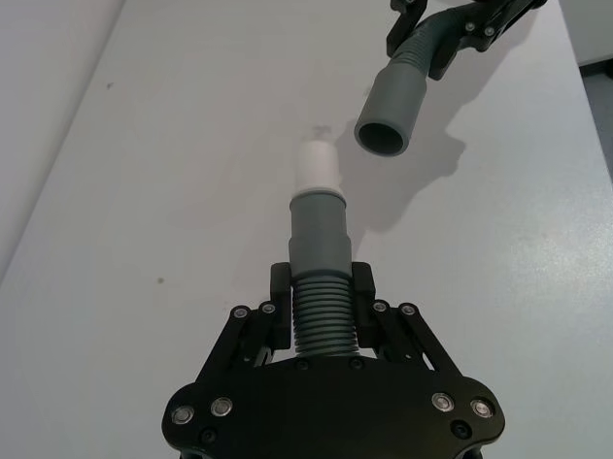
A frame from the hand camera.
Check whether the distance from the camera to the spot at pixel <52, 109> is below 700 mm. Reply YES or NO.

YES

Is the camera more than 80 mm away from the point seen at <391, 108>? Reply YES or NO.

YES

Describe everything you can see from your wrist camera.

My black gripper is at the bottom, holding a grey ribbed hose-like piece with a white tip. At the upper right, another black gripper holds a grey tubular piece with its open end visible. Behind them is a pale, mostly bare surface with soft shadows on it.

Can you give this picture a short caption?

Two black grippers hold grey tubular parts over a pale surface.

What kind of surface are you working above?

I'm above a plain, pale, smooth surface with a few small dark specks on it.

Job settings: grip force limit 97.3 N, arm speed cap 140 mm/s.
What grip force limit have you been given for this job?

The grip force limit is 97.3 N.

